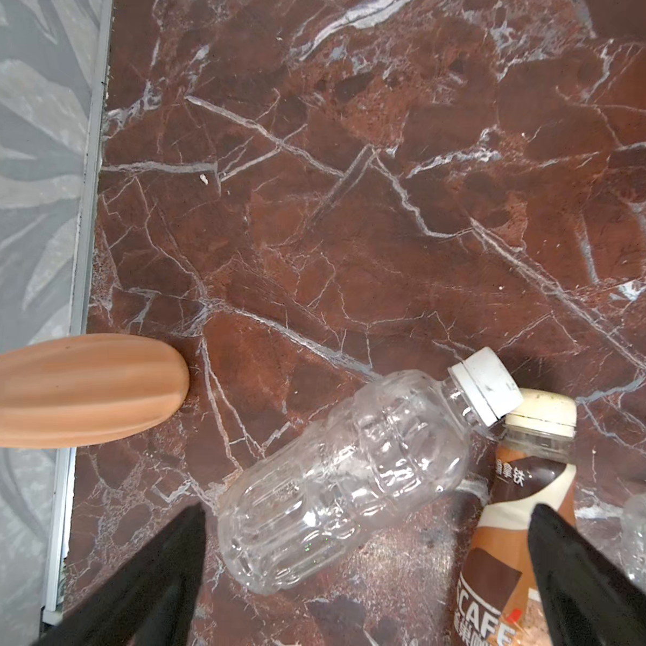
To slide the brown bottle at pixel column 498, row 611 horizontally in the image until it touches the terracotta vase, which way does the brown bottle at pixel column 498, row 611 move, right or left? Left
Which image half, right or left, should the arm drop a lid in so it is on the other side from the terracotta vase? Right
After a horizontal flip of this photo, the brown bottle at pixel column 498, row 611 would be on which side of the gripper: right or left? Left
